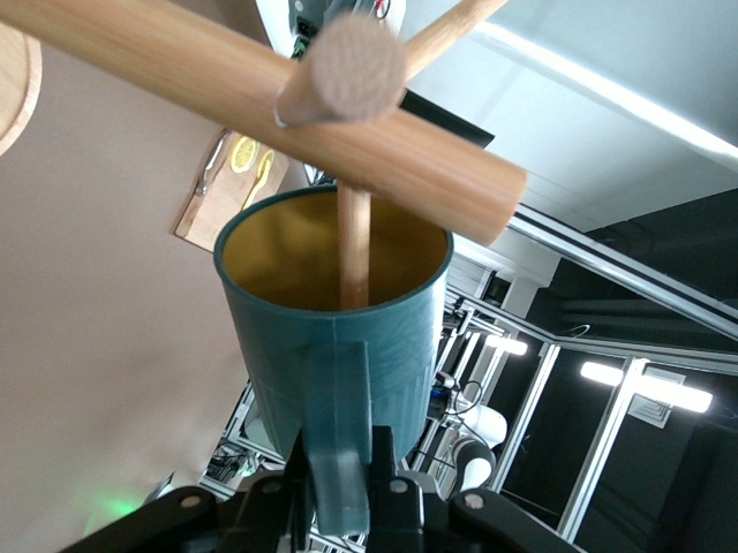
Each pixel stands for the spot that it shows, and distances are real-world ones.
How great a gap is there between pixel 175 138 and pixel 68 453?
0.451 m

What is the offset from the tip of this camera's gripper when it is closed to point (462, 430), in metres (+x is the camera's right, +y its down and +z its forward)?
(0.254, 0.340, 1.038)

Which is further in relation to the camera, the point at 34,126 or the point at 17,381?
the point at 17,381

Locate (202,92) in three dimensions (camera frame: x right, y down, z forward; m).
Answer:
(-0.044, -0.049, 0.115)

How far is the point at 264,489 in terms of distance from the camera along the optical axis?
0.115 meters

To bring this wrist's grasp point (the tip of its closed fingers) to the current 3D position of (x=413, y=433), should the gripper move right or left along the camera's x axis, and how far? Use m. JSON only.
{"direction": "right", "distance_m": 0.026}

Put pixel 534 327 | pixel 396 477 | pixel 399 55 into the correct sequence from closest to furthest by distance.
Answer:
pixel 399 55 < pixel 396 477 < pixel 534 327

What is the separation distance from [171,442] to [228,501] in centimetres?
116.0

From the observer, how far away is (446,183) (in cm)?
11.3

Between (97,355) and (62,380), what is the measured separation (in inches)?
2.26

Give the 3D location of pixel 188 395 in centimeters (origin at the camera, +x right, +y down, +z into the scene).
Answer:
(-44.9, 27.9, 108.5)

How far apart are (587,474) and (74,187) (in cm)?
161.2

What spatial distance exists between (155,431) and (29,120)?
0.791m

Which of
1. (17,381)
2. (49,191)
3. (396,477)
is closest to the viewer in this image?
(396,477)

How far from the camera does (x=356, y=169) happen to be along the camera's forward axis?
117 millimetres

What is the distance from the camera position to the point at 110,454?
2.468 ft

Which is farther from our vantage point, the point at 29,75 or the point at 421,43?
the point at 29,75

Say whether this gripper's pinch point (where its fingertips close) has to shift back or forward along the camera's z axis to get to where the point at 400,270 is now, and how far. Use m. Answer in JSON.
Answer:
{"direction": "forward", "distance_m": 0.022}

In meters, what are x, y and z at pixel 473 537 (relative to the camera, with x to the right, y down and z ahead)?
(0.023, 0.059, 0.102)

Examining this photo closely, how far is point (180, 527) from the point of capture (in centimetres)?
10.0

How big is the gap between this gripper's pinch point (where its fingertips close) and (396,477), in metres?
0.047

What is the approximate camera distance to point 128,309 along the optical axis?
585mm

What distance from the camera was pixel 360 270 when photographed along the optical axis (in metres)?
0.150

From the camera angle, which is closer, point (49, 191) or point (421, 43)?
point (421, 43)

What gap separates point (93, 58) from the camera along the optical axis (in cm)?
11.4

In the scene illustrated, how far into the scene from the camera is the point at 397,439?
0.527 ft

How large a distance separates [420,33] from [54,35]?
0.109 metres
